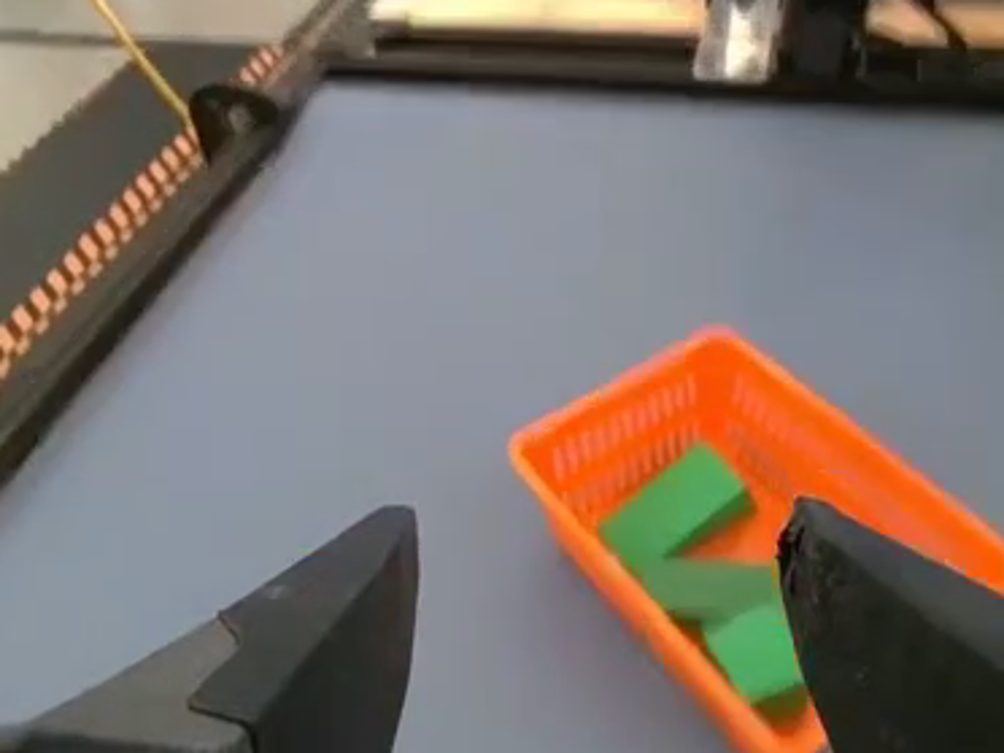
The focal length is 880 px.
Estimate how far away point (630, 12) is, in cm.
69.2
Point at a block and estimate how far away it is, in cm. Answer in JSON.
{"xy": [694, 500], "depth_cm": 35.8}
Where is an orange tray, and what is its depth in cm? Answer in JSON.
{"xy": [708, 392], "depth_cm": 37.9}
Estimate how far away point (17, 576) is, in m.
0.39
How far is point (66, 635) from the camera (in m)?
0.37
